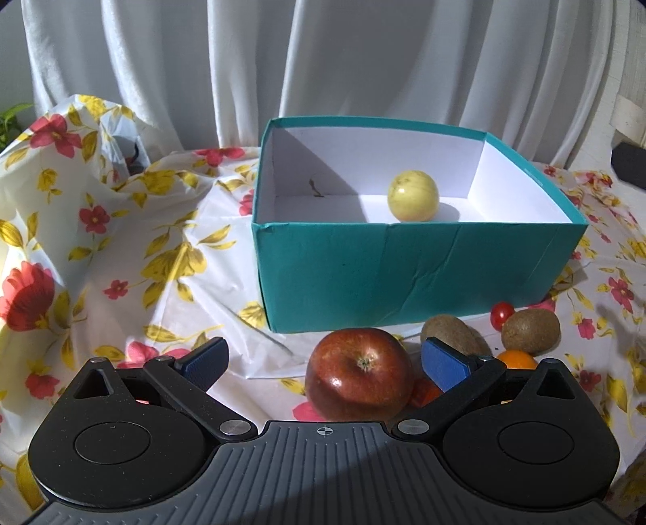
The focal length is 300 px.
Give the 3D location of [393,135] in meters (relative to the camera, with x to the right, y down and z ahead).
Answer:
(0.085, -0.160, 0.337)

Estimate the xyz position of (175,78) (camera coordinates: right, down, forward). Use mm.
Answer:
(-245, -311, 385)

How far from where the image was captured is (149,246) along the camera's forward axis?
31.3cm

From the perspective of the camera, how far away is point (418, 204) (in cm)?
30.0

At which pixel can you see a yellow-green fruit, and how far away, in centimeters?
[413, 196], 29.9 centimeters

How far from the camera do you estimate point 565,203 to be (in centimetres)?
22.4

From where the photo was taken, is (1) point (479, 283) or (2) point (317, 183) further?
(2) point (317, 183)

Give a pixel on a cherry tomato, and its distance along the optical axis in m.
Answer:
(502, 314), 0.236 m

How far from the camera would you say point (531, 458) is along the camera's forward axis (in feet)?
0.137

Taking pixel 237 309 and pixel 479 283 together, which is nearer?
pixel 479 283

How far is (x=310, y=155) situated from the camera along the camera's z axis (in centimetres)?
34.8

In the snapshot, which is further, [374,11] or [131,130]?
[131,130]

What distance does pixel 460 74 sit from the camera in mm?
425

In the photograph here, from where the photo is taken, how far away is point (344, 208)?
0.369 metres

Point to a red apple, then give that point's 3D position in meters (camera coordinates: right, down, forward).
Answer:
(359, 373), at (0.020, 0.061, 0.163)

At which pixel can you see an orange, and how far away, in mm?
[516,359], 184 mm

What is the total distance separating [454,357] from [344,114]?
46.4cm

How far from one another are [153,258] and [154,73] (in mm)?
311

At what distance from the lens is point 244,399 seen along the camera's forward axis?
0.194m

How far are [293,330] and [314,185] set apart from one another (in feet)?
0.681

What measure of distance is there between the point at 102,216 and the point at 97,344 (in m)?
0.182
